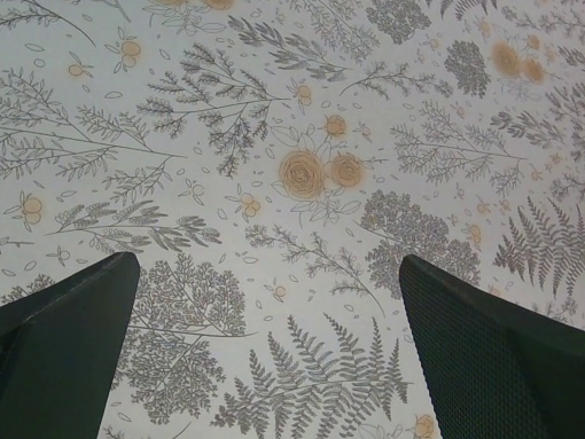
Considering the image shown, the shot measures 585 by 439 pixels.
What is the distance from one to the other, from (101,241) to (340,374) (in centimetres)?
19.5

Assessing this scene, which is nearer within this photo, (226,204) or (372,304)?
(226,204)

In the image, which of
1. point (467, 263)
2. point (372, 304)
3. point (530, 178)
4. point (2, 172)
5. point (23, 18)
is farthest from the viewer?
point (530, 178)

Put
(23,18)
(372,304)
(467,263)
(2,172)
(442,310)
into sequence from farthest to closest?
(467,263), (372,304), (23,18), (2,172), (442,310)

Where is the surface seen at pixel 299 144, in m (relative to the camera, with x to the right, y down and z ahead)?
(0.006, -0.059, 0.358)

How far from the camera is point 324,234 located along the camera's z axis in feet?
1.16

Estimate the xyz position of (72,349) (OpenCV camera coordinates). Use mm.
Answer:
(-50, 30, 101)

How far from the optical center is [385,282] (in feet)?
1.21

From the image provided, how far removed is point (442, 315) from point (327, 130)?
0.28 meters

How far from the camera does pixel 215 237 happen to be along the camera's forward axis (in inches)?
12.42

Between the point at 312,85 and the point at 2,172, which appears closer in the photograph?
the point at 2,172

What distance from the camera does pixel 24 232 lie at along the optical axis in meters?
0.27

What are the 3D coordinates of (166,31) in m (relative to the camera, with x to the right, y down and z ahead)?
(-0.094, -0.141, 0.328)

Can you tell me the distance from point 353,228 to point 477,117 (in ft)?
0.63

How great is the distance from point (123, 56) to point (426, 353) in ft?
0.94

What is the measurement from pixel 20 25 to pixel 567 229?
0.52 meters

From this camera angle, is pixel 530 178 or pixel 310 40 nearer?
pixel 310 40

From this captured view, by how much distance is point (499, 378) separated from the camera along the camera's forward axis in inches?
3.43

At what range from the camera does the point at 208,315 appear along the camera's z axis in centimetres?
30.4

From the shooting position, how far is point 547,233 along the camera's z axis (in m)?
0.46

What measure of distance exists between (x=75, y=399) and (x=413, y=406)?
1.025ft

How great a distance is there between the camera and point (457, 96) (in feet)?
1.45

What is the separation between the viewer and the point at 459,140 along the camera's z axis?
0.43 metres
